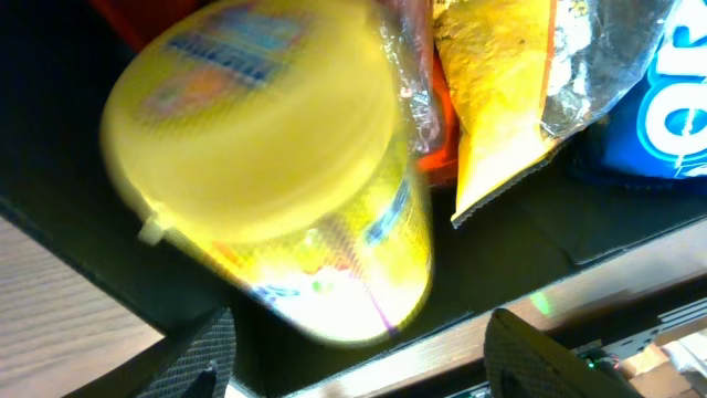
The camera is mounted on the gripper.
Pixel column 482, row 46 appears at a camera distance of 10.0 cm.
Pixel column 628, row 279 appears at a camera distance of 34.8 cm.
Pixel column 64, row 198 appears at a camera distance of 7.8 cm.
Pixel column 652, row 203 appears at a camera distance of 12.9 cm.
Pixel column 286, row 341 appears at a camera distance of 12.1 cm.
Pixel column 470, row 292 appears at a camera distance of 12.3 cm.
